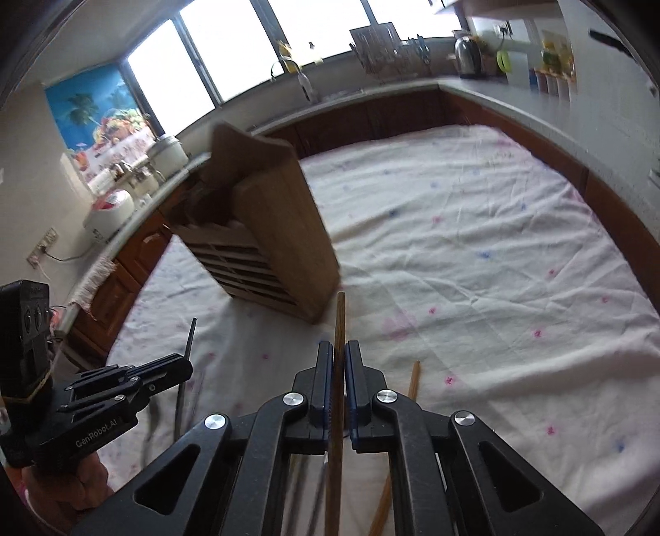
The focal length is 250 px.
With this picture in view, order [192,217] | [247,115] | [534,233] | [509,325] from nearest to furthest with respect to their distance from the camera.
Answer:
1. [509,325]
2. [192,217]
3. [534,233]
4. [247,115]

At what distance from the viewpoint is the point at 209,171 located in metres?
0.227

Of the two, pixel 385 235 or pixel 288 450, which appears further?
pixel 385 235

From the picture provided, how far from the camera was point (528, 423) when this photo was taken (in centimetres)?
11.2

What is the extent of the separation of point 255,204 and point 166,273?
1.334 ft

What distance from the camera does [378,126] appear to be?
1.027 meters

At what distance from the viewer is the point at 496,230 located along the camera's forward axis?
228 millimetres

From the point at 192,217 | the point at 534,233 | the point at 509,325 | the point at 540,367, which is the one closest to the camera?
the point at 540,367

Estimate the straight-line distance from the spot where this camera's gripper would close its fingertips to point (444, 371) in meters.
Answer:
0.089

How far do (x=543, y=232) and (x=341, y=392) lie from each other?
0.260 meters

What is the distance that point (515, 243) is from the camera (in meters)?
0.208

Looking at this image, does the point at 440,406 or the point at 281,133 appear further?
the point at 281,133

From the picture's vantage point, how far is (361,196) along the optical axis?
0.355m

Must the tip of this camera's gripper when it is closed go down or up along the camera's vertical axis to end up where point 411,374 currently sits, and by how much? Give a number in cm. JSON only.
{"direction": "down", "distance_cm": 3.1}

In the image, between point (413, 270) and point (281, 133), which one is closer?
point (413, 270)

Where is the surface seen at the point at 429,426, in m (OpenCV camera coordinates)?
(0.031, 0.047, 0.069)

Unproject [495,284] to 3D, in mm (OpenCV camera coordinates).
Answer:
(140, 1, 192)

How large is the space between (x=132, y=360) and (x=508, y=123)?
2.970ft

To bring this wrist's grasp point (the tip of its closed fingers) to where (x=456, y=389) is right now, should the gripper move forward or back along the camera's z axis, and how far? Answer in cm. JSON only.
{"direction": "forward", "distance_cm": 2.1}

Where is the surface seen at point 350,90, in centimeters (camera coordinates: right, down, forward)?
(9.3, -119.0, 123.8)

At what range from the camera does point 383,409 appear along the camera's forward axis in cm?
7.6

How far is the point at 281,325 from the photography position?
0.244 meters

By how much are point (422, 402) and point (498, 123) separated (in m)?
0.693

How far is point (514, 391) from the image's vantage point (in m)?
0.130

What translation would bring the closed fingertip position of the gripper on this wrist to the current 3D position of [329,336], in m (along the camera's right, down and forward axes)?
(-0.006, 0.011, 0.090)

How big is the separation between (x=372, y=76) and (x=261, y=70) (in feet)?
2.890

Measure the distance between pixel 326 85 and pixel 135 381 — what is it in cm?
181.4
